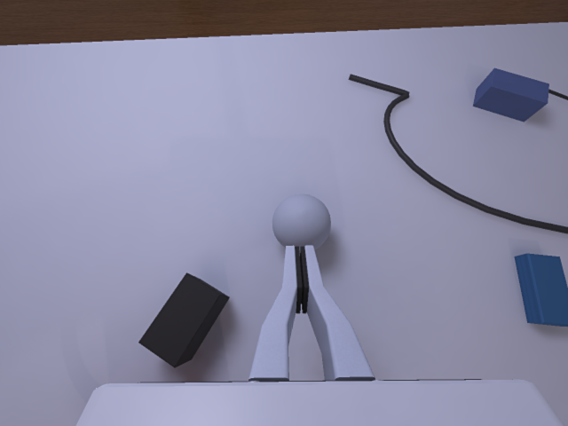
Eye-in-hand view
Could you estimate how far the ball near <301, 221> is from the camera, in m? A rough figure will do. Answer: 0.18
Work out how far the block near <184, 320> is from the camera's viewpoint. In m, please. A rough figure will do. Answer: 0.16
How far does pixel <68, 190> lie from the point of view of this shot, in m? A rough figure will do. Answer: 0.23
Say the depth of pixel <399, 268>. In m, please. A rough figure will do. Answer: 0.21
